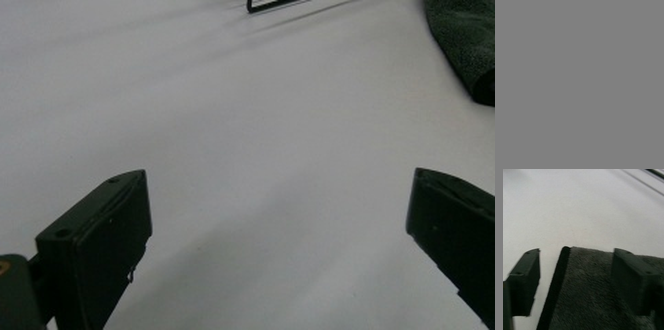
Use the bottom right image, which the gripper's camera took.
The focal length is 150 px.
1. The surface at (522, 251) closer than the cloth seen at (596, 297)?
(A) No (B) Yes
A
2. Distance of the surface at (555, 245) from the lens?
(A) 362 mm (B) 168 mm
B
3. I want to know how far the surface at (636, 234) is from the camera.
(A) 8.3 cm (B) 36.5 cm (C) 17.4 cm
C
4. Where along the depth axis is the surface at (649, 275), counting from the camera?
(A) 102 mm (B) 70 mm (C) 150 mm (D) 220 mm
B
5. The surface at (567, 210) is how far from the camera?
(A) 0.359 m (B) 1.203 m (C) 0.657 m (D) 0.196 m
D
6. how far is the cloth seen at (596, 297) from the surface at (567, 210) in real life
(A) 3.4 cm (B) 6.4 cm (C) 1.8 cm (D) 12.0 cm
D
